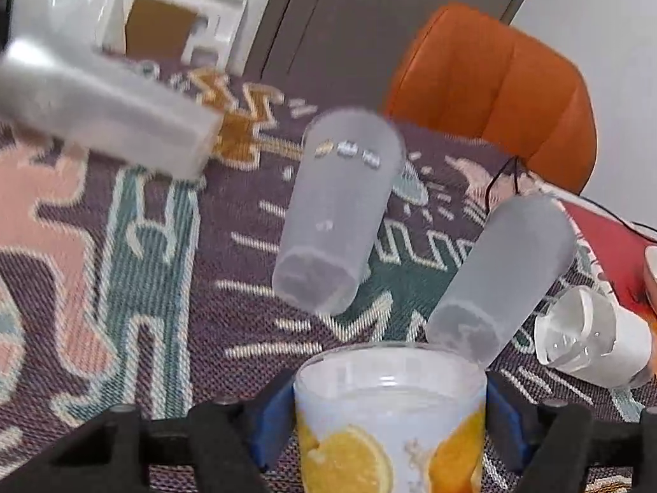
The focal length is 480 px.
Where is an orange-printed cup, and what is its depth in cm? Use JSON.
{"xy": [391, 419], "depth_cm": 10.9}
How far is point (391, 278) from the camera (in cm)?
35.3
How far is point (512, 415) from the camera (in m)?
0.109
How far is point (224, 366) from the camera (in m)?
0.244
